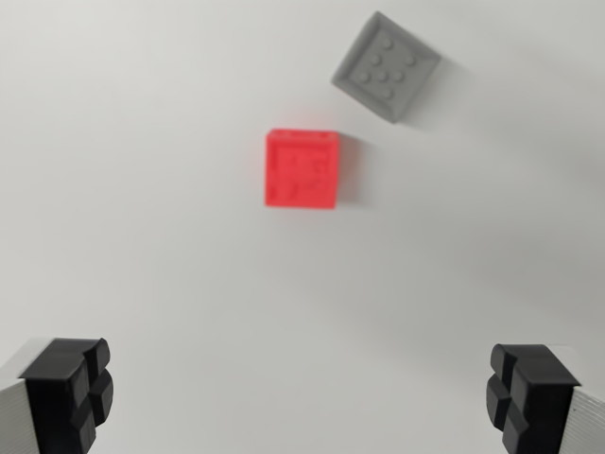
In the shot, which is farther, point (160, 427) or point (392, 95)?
point (160, 427)

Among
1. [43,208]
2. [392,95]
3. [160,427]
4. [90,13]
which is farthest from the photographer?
[160,427]

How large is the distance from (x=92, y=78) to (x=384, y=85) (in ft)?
0.765

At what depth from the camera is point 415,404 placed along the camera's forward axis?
47.1cm

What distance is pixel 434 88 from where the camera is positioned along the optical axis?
0.389 meters

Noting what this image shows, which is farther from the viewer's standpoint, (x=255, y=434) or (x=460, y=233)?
(x=255, y=434)

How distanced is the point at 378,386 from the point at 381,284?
10.6 centimetres

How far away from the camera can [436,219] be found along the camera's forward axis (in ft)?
1.377

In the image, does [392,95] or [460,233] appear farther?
[460,233]

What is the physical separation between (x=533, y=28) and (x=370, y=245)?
0.215 m

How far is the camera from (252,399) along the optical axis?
18.50 inches

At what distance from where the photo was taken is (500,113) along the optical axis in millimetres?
395

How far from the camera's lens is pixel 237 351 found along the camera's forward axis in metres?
0.456

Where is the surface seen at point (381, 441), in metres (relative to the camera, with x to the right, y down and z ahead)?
(0.072, 0.213, 0.483)

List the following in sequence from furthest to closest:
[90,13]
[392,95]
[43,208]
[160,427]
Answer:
[160,427] > [43,208] > [90,13] > [392,95]

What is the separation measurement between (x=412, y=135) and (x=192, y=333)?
0.879 feet

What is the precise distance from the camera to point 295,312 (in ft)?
1.458

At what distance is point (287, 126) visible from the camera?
39.8 cm

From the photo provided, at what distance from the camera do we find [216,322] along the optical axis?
44.7 centimetres

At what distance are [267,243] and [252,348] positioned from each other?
10.6cm

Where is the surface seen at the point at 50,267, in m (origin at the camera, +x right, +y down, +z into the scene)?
(-0.232, 0.035, 0.432)

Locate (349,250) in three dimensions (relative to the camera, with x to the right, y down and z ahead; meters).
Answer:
(0.036, 0.019, 0.428)

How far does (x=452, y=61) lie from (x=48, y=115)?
33.0 centimetres
